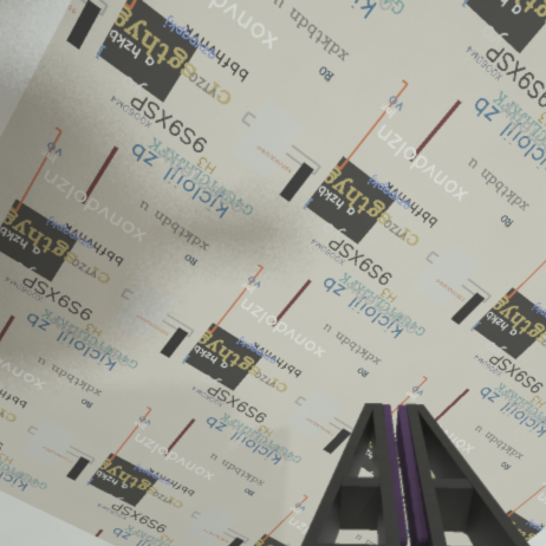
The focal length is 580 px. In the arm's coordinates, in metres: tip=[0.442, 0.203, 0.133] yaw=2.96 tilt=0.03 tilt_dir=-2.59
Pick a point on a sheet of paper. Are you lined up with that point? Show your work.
Sheet of paper: pixel (364, 253)
Where the gripper would land: (364, 247)
Offset right in the image ~ -0.001 m
Offset up in the image ~ -0.002 m
Image right, in the arm's axes = (cos(yaw), sin(yaw)) = (cos(2.96), sin(2.96)) = (-0.984, 0.181)
Image up, in the arm's axes = (-sin(yaw), cos(yaw)) = (-0.181, -0.984)
Move = offset right * image right + offset up * image up = -0.001 * (-0.984, 0.181) + (-0.002) * (-0.181, -0.984) = (0.001, 0.002) m
Goal = tip + move = (0.442, 0.203) + (0.001, 0.002) = (0.443, 0.205) m
Distance to move = sqrt(0.001**2 + 0.002**2) = 0.002 m
Lined up (within 0.02 m)? 0.002 < 0.02, so yes
